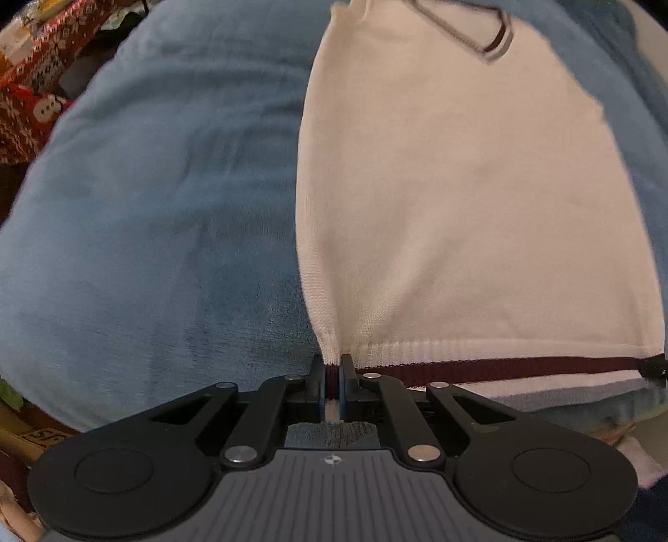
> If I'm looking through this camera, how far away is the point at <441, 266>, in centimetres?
19.8
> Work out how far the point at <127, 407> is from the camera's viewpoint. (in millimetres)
151
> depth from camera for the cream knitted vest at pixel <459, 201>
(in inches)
8.6
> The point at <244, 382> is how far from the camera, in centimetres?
17.0
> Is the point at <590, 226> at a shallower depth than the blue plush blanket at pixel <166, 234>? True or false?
False.
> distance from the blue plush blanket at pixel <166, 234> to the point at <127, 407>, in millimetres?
109
